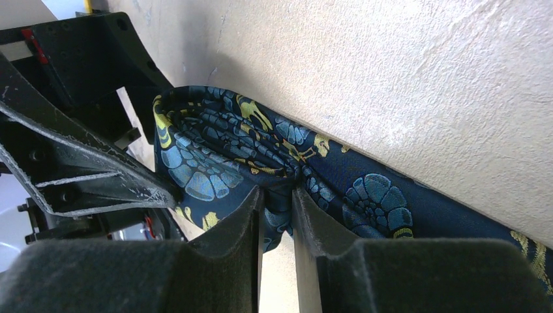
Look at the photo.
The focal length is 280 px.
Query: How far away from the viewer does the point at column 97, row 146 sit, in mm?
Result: Depth: 149 mm.
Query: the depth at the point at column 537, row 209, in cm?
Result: Somewhere near 8.1 cm.
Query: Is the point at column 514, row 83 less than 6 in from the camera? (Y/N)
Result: Y
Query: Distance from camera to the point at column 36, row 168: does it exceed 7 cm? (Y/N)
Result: Y
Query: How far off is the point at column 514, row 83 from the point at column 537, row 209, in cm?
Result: Roughly 3.7 cm.
